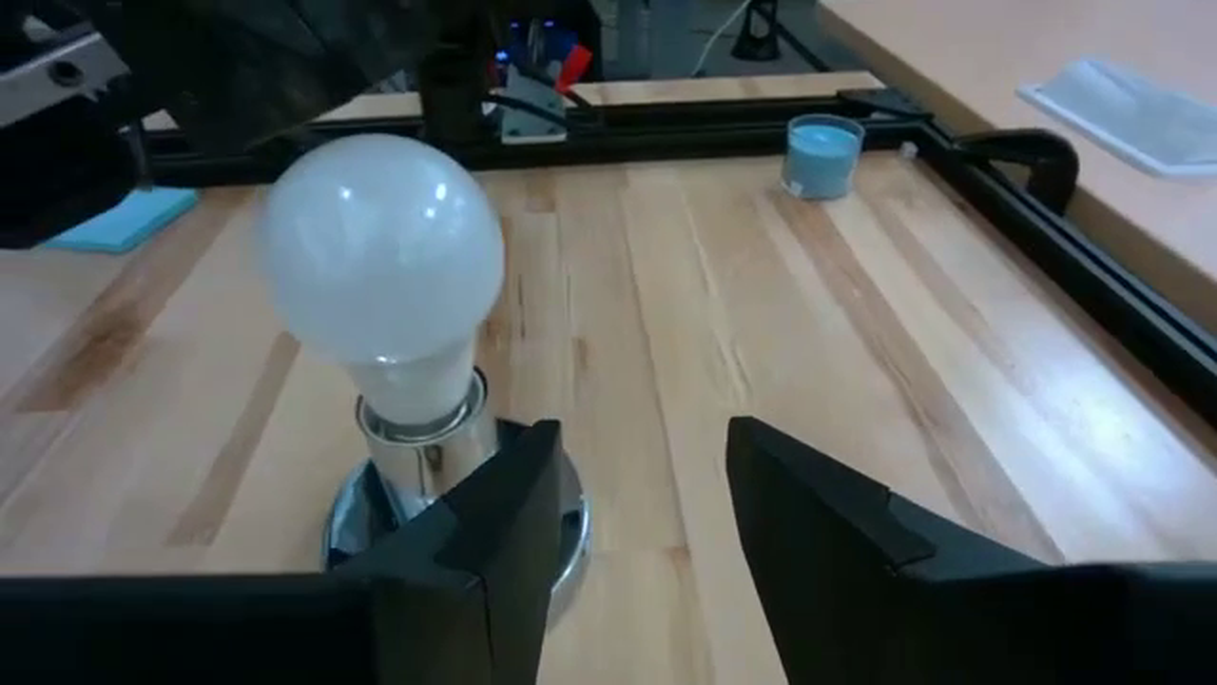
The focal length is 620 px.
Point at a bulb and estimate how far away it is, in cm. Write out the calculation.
Pixel: (377, 227)
Endpoints: (290, 167), (472, 340)
Span in the image = sqrt((472 - 290)^2 + (340 - 167)^2) = 251 px
Physical span: about 5.8 cm
Distance from the camera = focal length * physical span / span in the image = 620 * 5.8 / 251 = 14.3 cm
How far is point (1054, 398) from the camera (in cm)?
28.8
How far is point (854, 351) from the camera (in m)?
0.316
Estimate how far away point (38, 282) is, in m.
0.378
